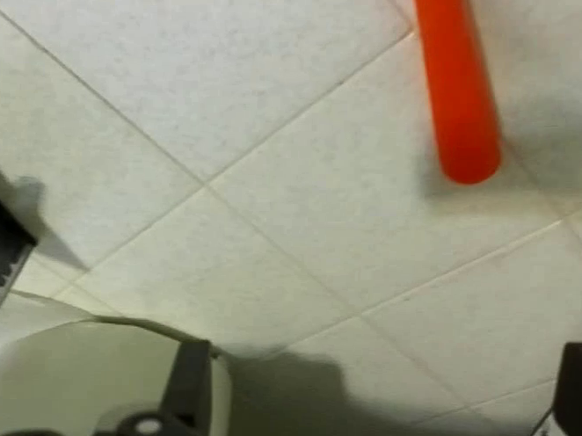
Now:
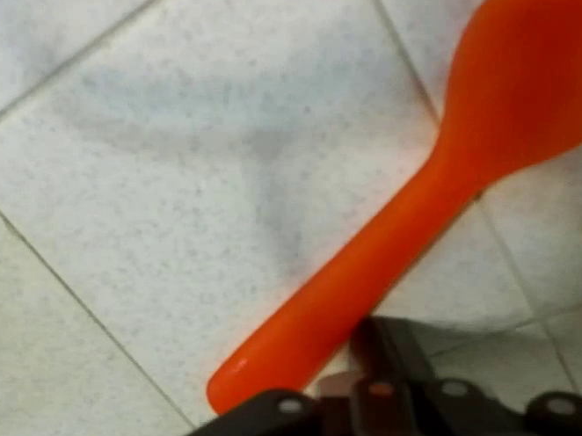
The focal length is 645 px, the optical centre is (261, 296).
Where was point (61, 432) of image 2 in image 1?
[109, 208]
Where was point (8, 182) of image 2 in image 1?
[25, 7]
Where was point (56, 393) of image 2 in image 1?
[97, 175]
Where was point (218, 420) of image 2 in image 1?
on the gripper
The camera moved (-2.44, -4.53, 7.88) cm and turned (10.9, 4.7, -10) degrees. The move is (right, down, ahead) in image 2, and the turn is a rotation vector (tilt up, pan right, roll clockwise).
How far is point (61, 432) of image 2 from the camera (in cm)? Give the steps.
Same point in image 1: (109, 208)
Lens distortion: small
With the camera's turn undone = (109, 208) rotated by (-10.9, -4.7, 10) degrees = (61, 300)
Disparity in y = 300 − 432 = -132 px
Pixels from centre = 300 − 296 = 4 px
Depth = (focal length × move down − pixels from centre × move ahead) / disparity = (645 × (-4.53) − 4 × 7.88) / (-132) = (-2921.85 − 31.52) / (-132) = -2953.37 / (-132) = 22.4 cm
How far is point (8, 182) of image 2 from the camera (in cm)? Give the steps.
Same point in image 1: (25, 7)
Lens distortion: small
With the camera's turn undone = (25, 7) rotated by (-10.9, -4.7, 10) degrees = (24, 99)
Disparity in y = 99 − 182 = -83 px
Pixels from centre = 99 − 296 = -197 px
Depth = (focal length × move down − pixels from centre × move ahead) / disparity = (645 × (-4.53) − (-197) × 7.88) / (-83) = (-2921.85 − (-1552.36)) / (-83) = -1369.49 / (-83) = 16.5 cm
